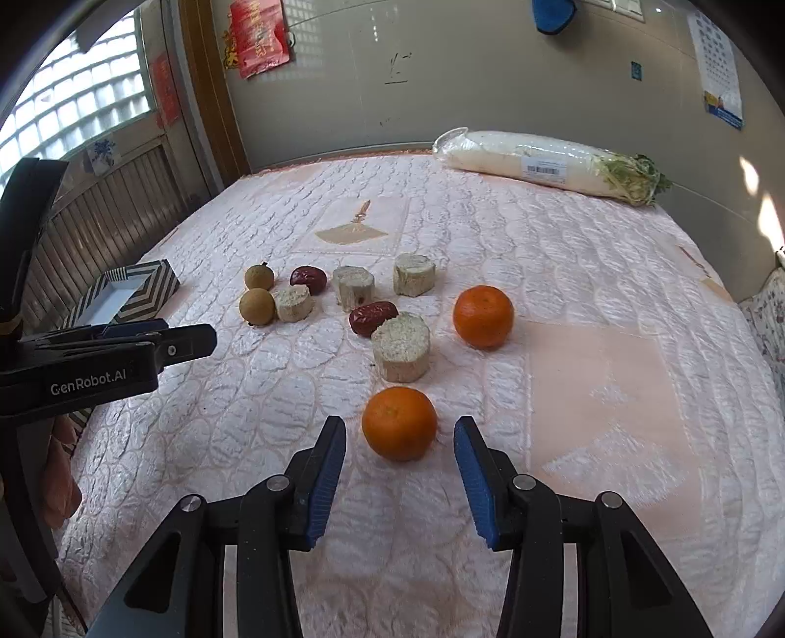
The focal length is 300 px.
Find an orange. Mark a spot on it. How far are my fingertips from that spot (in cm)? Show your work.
Where the fingertips would meet: at (396, 432), depth ~ 12.9 cm
Orange: at (399, 417), depth ~ 11.7 cm
Forward = object depth - fingertip depth = 11.7 - 12.9 = -1.2 cm
Right of the fingertips ~ 0.1 cm
Down from the fingertips ~ -1.0 cm
Total distance = sqrt(forward**2 + right**2 + down**2) = sqrt((-1.2)**2 + 0.1**2 + (-1.0)**2) = 1.6 cm
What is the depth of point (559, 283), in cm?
19.4
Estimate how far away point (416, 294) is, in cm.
20.1
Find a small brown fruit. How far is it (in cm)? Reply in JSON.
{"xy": [257, 306], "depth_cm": 19.0}
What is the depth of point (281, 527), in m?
0.060
